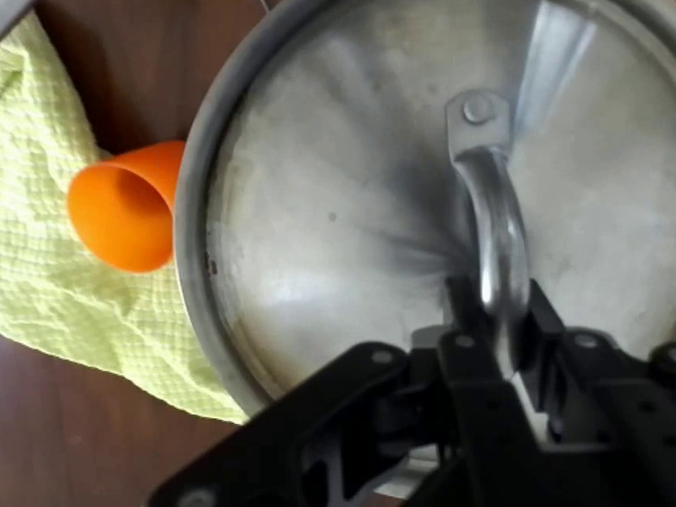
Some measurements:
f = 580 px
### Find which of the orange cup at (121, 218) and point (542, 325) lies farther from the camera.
orange cup at (121, 218)

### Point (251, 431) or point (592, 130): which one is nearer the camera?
point (251, 431)

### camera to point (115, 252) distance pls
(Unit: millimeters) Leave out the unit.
415

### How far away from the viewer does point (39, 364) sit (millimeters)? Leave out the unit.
615

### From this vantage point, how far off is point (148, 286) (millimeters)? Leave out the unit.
498

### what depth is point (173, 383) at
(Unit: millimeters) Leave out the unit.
554

